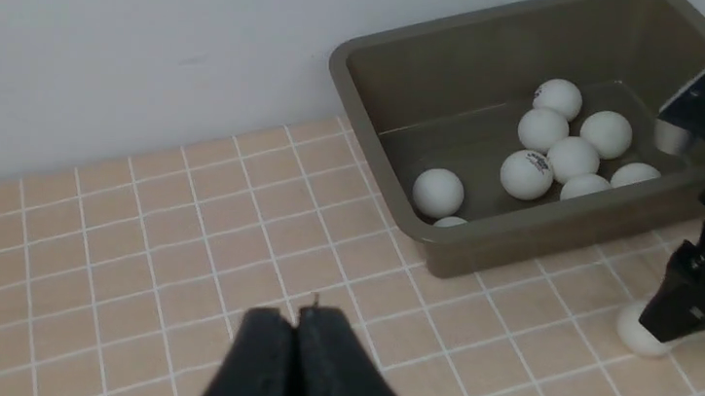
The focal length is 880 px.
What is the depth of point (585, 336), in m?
0.634
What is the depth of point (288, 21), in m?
0.736
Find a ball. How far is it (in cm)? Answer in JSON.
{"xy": [525, 169], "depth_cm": 69.9}
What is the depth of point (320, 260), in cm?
69.9
